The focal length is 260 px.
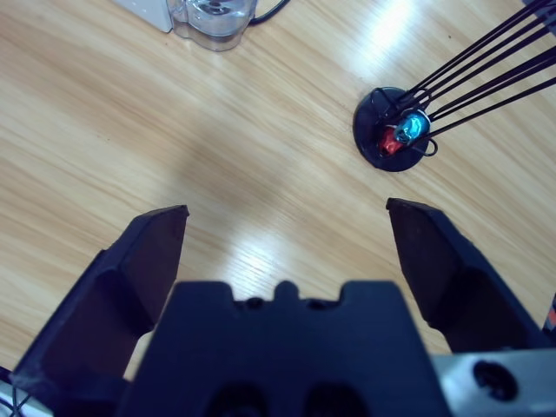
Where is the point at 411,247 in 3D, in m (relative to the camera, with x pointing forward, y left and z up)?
(0.102, -0.050, -0.011)

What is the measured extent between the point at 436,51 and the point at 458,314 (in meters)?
0.428

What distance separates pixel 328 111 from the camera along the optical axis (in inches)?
12.85

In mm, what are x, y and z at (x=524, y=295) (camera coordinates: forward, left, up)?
(400, -379, -119)

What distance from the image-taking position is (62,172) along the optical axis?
10.07 inches

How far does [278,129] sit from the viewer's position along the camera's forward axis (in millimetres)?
310

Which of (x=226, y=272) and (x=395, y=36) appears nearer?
(x=226, y=272)

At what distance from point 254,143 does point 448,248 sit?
0.259 m

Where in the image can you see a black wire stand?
[396,139]

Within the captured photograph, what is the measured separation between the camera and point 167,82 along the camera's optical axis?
0.923ft

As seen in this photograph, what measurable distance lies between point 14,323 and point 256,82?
35.7 centimetres

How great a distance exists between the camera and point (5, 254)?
24.2 centimetres

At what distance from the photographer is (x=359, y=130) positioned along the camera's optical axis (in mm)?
328

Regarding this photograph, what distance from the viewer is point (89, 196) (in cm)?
26.1

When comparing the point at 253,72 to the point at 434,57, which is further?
the point at 434,57

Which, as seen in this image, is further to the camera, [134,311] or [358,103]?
[358,103]

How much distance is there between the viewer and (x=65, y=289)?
0.254m

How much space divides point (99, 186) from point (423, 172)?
0.395 meters
